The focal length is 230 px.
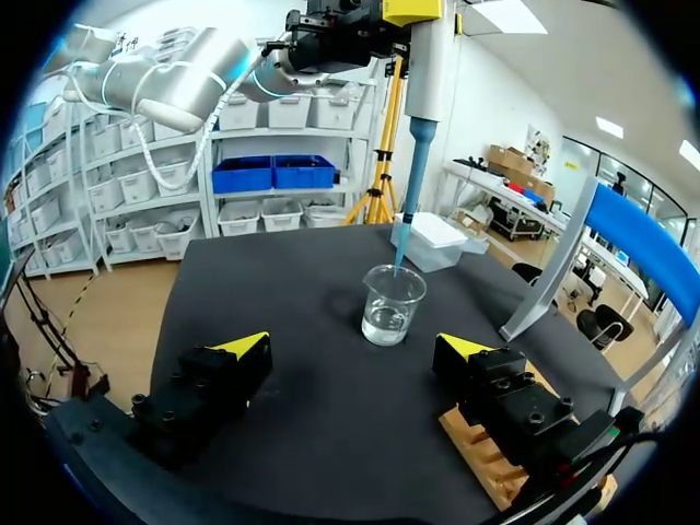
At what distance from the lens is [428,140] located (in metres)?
0.15

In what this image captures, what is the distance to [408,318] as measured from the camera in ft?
0.81

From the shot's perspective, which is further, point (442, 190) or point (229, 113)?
point (442, 190)

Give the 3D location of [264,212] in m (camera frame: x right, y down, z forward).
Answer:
(-0.713, -0.333, 1.703)

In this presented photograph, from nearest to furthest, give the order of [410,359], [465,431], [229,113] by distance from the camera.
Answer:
[465,431], [410,359], [229,113]

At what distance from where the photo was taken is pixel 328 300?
0.33 metres

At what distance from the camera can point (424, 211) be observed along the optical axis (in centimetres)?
278.5

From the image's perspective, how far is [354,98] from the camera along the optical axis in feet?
4.12

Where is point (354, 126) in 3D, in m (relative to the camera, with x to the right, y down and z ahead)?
(0.003, -1.120, 1.791)

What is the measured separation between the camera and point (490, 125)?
8.042ft

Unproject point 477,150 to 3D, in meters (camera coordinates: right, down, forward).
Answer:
(1.675, -1.428, 2.595)

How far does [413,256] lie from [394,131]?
5.389 ft

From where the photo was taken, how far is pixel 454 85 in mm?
1989

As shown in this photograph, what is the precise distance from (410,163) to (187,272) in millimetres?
2451

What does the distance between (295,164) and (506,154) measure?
2.64 metres

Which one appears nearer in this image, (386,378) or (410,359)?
(386,378)

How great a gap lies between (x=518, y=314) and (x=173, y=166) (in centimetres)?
180.7

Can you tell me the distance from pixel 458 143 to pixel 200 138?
8.975ft

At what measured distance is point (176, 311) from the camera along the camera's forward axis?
0.25 m

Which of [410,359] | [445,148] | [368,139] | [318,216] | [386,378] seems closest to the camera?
[386,378]

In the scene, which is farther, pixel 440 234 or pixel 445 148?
pixel 445 148

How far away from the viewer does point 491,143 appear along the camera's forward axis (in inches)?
103.47
